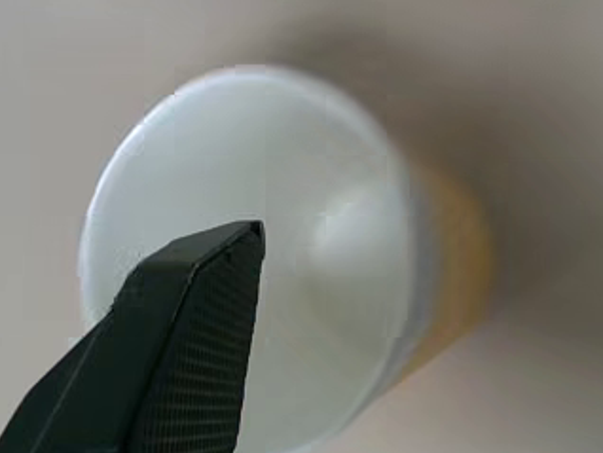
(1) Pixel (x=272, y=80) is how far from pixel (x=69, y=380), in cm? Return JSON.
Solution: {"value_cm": 8.8}
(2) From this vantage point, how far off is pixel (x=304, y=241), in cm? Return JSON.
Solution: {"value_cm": 17.1}
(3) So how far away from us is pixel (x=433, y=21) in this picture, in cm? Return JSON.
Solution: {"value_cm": 21.0}
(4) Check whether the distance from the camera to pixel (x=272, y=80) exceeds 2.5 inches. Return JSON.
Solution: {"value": true}
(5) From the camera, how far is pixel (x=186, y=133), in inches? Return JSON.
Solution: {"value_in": 6.2}
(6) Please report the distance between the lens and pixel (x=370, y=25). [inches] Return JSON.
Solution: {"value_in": 8.6}
